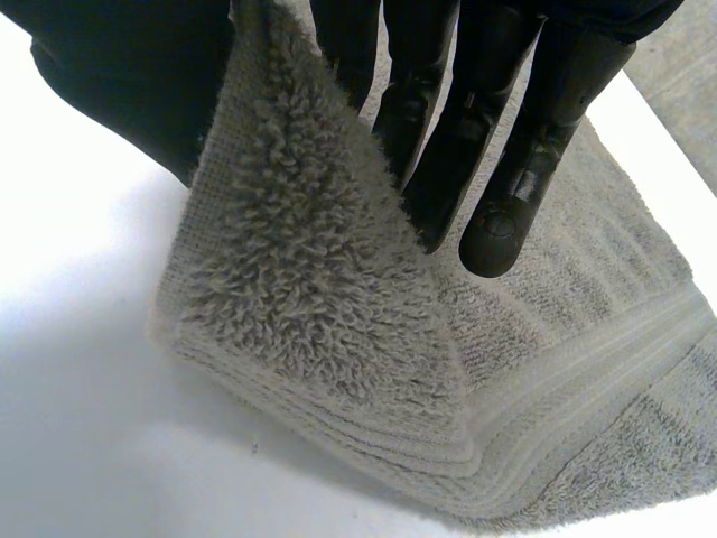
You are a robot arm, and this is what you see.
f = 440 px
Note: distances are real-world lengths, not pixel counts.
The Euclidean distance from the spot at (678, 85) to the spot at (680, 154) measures 0.090 metres.
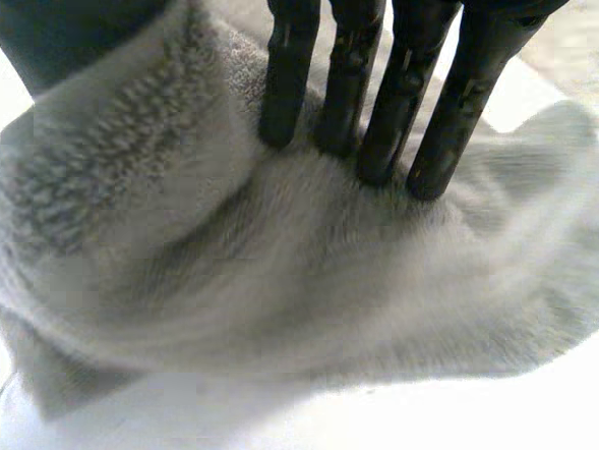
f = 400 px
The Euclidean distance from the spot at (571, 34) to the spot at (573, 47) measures 0.017 metres.
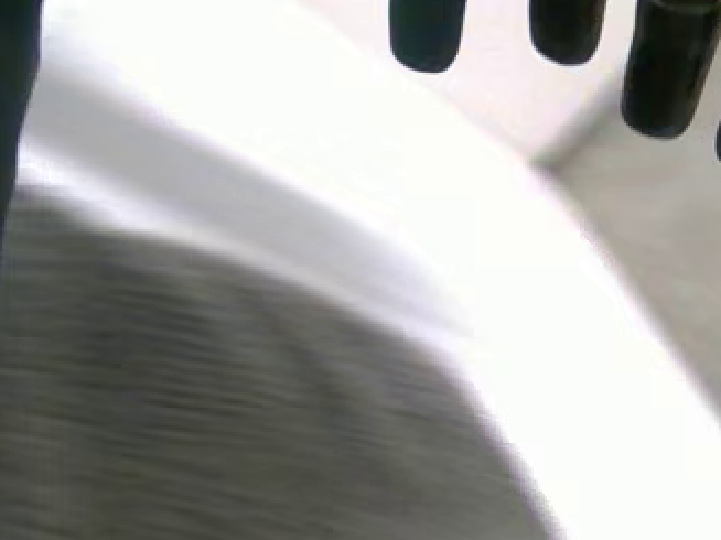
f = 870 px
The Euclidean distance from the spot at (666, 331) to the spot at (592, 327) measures 0.169 metres.
